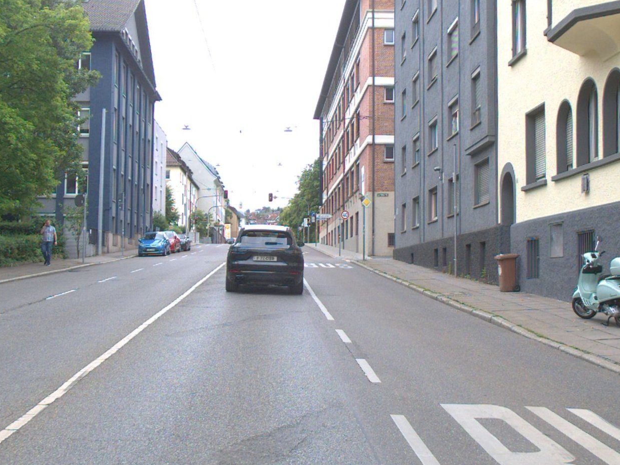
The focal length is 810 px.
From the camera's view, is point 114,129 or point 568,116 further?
point 114,129

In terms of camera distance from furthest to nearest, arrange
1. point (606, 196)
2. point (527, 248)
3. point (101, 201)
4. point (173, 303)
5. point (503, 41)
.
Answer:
point (101, 201) > point (503, 41) > point (527, 248) > point (173, 303) > point (606, 196)

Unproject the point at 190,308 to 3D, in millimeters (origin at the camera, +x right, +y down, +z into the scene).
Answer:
(-2383, 1444, 16091)

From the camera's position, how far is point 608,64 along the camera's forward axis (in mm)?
15781

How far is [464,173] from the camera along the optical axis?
27.4 meters

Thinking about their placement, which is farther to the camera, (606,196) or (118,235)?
(118,235)

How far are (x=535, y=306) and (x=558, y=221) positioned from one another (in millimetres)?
2211

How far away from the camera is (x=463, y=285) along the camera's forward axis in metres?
23.4

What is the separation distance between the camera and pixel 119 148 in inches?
2180

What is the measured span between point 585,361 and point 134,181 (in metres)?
53.7

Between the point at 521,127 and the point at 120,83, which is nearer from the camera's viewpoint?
the point at 521,127

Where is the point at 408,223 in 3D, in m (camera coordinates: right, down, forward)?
(4.63, -0.41, 38.37)

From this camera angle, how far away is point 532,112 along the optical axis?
20.3m

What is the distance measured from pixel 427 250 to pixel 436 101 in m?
5.78

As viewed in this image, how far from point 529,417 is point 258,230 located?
13.4 m

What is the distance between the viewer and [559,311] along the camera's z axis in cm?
1586

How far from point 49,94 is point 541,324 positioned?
84.9 feet

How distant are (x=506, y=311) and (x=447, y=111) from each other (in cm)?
1501

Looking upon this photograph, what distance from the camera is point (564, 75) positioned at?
718 inches

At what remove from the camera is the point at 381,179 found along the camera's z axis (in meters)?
53.4

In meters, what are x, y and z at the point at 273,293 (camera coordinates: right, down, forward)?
(-0.93, 1.49, 20.92)

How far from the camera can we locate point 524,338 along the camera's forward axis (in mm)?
12923

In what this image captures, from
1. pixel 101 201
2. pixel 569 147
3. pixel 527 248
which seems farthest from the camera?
pixel 101 201
